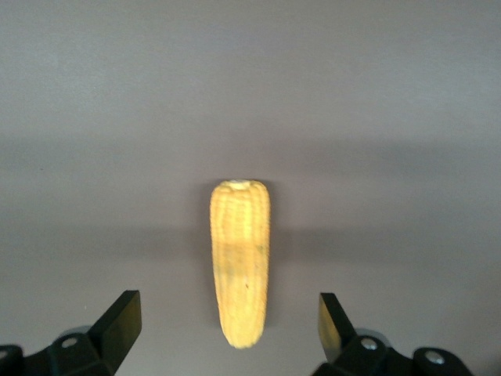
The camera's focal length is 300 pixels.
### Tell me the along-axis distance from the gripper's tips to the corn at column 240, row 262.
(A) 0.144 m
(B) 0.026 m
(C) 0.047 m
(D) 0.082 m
D

